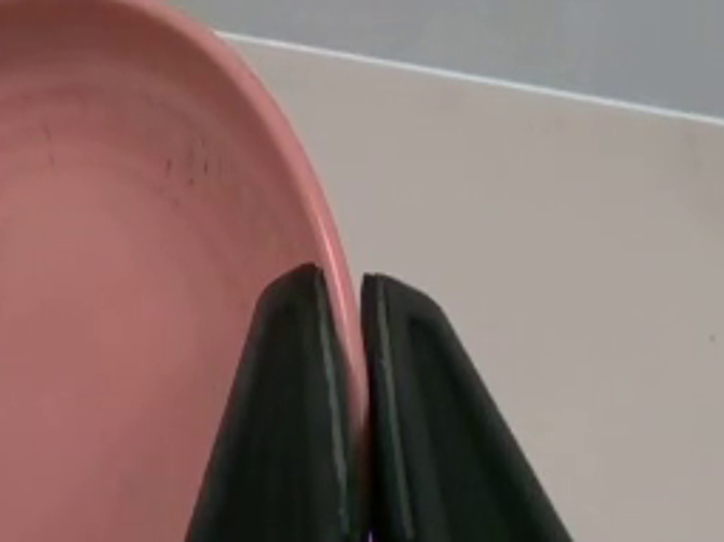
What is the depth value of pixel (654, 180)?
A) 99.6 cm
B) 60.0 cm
B
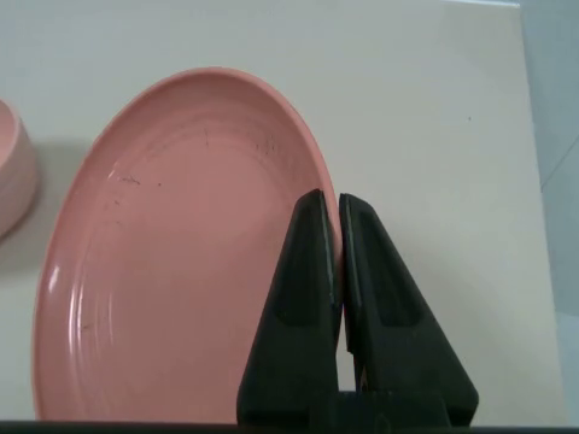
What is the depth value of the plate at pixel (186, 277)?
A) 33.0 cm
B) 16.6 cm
B
